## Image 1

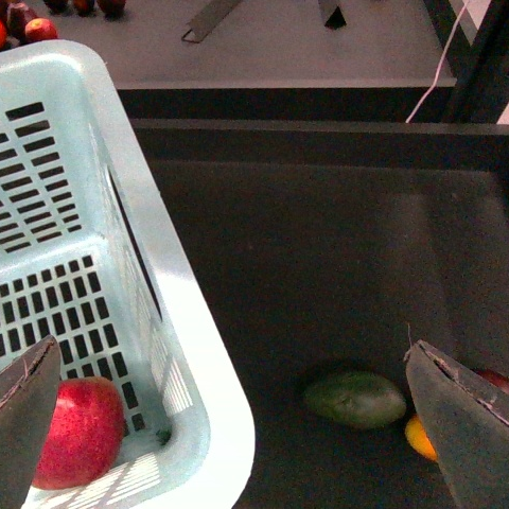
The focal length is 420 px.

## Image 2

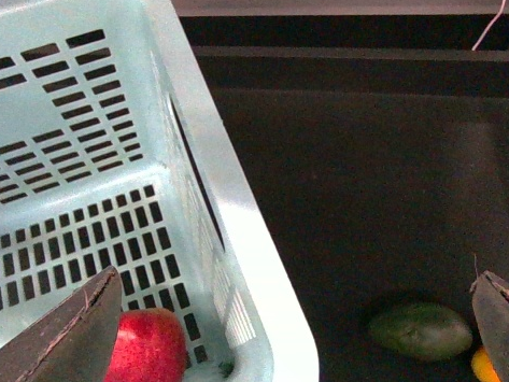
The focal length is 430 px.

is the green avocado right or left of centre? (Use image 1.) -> right
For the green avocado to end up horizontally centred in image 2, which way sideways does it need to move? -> left
